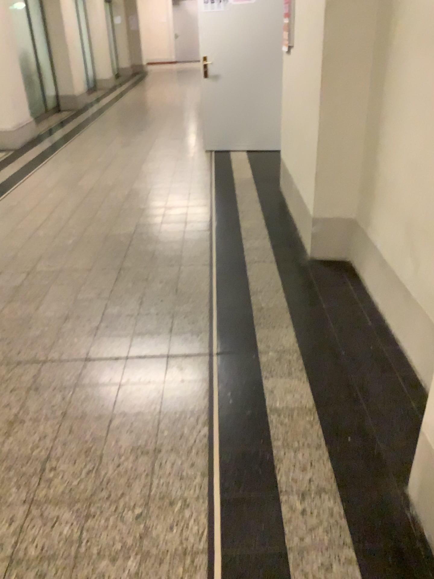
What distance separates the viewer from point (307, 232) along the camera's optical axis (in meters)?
3.29

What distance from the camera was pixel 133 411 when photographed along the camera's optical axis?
79.6 inches

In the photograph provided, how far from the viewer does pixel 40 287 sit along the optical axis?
3082 mm

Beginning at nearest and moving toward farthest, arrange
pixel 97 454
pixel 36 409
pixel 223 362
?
1. pixel 97 454
2. pixel 36 409
3. pixel 223 362

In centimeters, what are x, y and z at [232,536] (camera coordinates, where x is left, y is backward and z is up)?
(-5, -151, -79)

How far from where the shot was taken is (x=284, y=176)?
4047 mm

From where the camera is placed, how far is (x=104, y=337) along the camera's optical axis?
2.54 metres

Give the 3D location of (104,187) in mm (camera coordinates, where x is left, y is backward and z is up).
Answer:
(1156, -4988, 984)

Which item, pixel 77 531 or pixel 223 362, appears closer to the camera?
pixel 77 531

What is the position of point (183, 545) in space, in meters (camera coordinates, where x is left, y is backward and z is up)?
(0.10, -1.49, -0.80)

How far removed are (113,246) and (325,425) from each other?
7.35 ft

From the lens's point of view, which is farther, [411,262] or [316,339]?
[316,339]

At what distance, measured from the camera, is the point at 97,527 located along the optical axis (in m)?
1.56

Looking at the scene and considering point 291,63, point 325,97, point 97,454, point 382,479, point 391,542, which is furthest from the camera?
point 291,63

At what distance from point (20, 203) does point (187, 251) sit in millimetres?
2184

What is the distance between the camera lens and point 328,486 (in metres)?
1.66

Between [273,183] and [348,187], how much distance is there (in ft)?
6.24

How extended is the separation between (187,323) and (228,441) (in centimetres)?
87

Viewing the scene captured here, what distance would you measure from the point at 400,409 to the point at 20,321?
6.65 ft

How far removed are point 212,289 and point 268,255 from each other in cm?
58

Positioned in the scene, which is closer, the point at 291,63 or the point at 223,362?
the point at 223,362

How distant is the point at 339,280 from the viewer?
2.98 m

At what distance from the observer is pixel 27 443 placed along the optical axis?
190 centimetres
